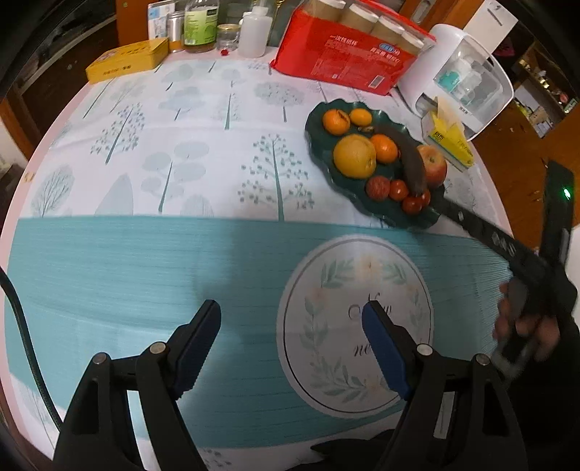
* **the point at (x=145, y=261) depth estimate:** 18 centimeters
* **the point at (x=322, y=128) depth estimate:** 28 centimeters
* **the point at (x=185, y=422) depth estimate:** 14 centimeters
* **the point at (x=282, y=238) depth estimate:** 22 centimeters
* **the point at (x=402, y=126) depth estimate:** 33 centimeters
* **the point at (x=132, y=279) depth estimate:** 17 centimeters
